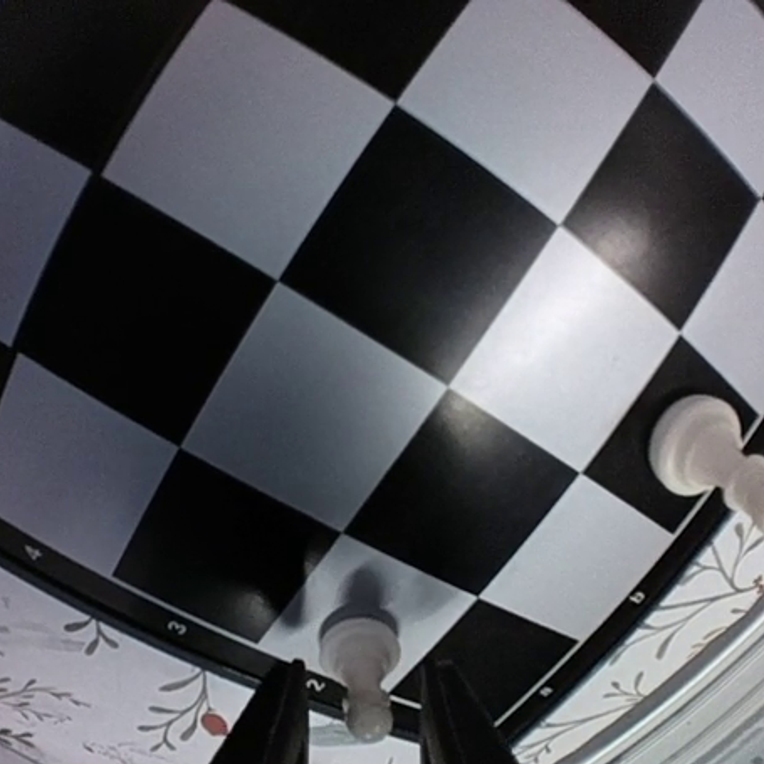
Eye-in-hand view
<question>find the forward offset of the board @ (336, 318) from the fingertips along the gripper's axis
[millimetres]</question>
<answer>20 millimetres along the approach axis.</answer>
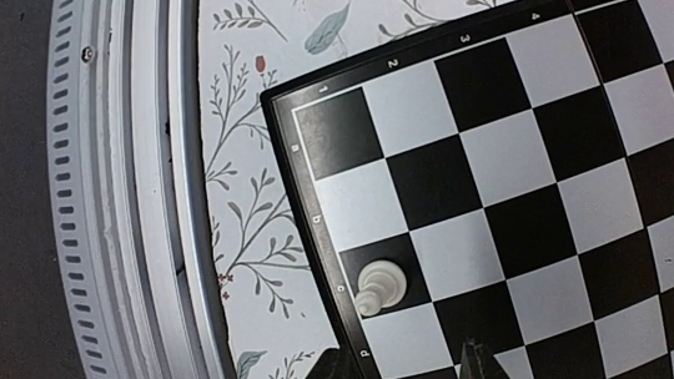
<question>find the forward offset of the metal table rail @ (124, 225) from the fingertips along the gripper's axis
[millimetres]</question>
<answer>109 millimetres along the approach axis.</answer>
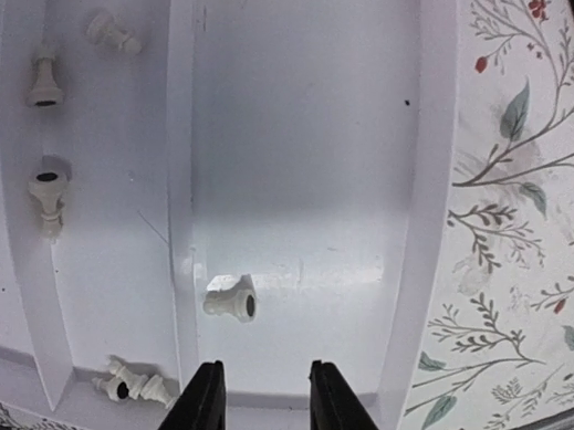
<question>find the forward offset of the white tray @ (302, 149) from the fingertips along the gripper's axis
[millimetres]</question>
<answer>88 millimetres along the approach axis.</answer>
